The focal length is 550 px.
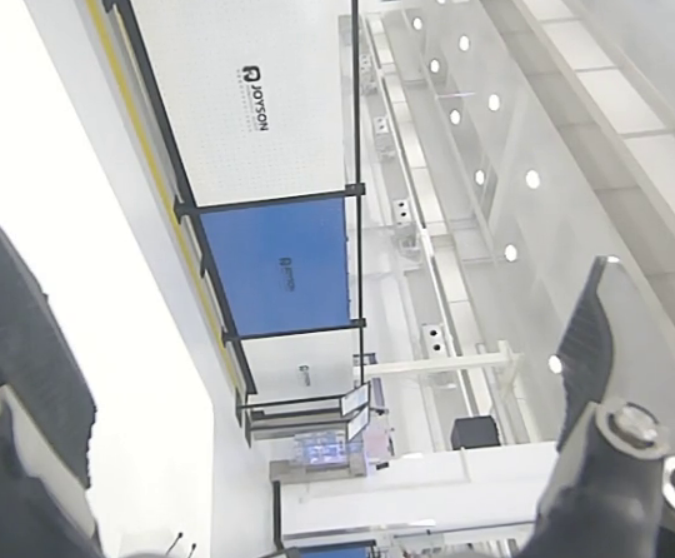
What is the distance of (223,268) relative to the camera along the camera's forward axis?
8.078ft

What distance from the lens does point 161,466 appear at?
69.0cm

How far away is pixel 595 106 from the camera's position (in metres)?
3.827

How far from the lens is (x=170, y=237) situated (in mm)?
2166

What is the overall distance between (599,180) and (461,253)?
1.389 metres

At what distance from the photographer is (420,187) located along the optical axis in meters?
5.324

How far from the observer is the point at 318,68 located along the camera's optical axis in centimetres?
185.5

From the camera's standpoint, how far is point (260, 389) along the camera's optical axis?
312.0cm

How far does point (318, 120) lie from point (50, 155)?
5.531ft

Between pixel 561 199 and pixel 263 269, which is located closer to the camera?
pixel 263 269

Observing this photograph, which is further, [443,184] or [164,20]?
[443,184]

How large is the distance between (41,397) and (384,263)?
194.90 inches

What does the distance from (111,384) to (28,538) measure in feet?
1.647

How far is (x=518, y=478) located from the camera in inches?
126.67

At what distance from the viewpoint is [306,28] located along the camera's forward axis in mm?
1751

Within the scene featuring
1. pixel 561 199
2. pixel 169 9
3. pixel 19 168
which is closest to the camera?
pixel 19 168

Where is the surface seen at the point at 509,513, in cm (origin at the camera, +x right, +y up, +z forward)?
(86.2, -115.6, 312.9)

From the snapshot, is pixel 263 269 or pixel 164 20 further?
pixel 263 269

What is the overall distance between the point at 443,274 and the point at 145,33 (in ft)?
12.700

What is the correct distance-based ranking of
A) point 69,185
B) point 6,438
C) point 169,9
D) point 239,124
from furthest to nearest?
point 239,124 > point 169,9 > point 69,185 > point 6,438

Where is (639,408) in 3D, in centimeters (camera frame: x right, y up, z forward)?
(4.5, -1.8, 9.1)

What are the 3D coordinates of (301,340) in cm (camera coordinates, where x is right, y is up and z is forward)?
(-19.1, -28.4, 285.8)

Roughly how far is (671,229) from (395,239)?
2171 mm
